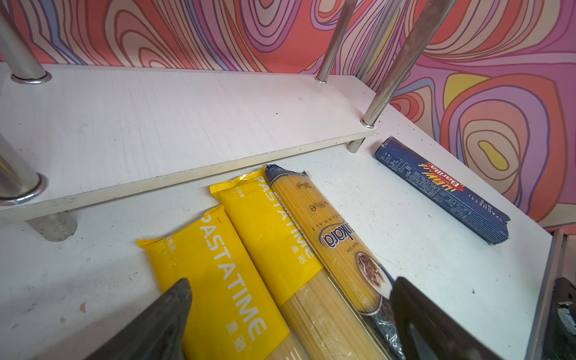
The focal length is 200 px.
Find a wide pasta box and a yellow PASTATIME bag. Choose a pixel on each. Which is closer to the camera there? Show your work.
Wide pasta box: pixel (457, 199), depth ≈ 39.3 cm
Yellow PASTATIME bag: pixel (283, 255), depth ≈ 22.7 cm
Compare the depths: 22.7 < 39.3
Answer: yellow PASTATIME bag
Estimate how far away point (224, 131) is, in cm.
26.9
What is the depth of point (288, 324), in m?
0.200
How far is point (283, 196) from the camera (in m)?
0.273
